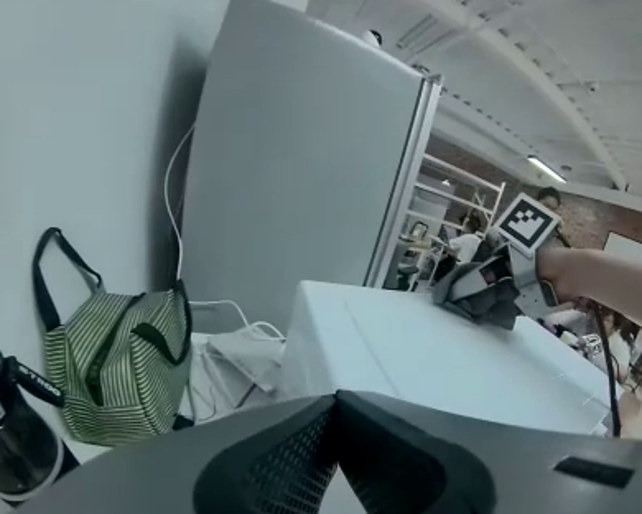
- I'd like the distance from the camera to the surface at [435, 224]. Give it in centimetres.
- 306.5 cm
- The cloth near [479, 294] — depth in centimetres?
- 31.4 cm
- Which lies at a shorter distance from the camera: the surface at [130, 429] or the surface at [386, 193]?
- The surface at [130, 429]
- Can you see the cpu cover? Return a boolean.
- False
